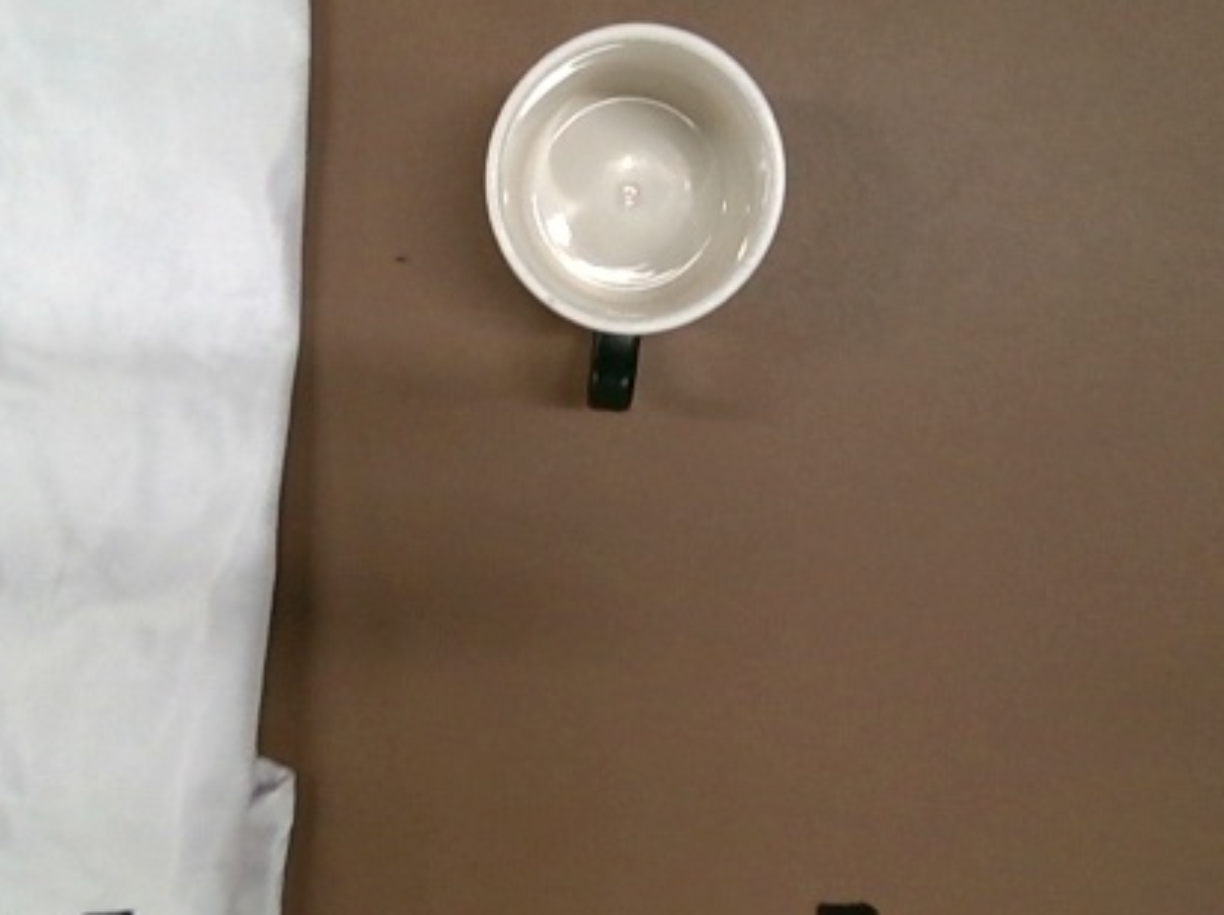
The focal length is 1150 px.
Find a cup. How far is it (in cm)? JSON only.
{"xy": [638, 152], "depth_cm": 43.3}
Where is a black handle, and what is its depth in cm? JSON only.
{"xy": [617, 350], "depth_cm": 41.5}
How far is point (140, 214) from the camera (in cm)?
45.2
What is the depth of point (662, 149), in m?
0.432
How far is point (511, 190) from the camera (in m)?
0.408
